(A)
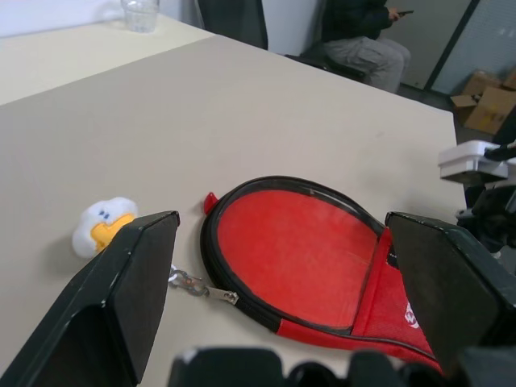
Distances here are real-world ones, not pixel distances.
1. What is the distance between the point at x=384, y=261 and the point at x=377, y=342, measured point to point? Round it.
0.08 m
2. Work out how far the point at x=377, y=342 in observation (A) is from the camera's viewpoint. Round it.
0.22 m
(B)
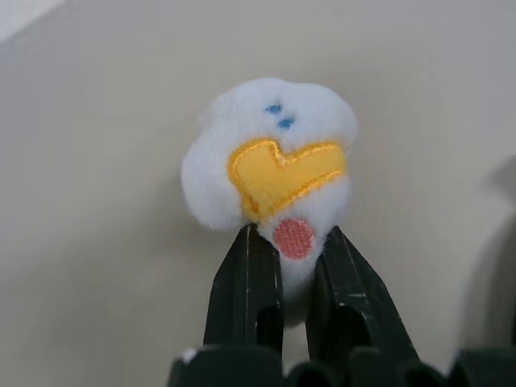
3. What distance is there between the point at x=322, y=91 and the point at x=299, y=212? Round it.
0.04 m
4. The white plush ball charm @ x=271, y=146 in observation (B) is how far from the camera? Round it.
0.08 m
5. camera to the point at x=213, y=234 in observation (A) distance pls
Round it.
0.27 m
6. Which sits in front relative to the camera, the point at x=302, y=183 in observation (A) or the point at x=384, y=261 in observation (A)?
The point at x=384, y=261 in observation (A)
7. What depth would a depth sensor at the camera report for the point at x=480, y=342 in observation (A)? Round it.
0.06 m
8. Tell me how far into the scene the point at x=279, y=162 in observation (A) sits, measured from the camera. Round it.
0.39 m
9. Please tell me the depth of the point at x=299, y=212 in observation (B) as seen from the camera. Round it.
0.07 m
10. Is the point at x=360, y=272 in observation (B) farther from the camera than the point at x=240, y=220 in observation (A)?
Nope
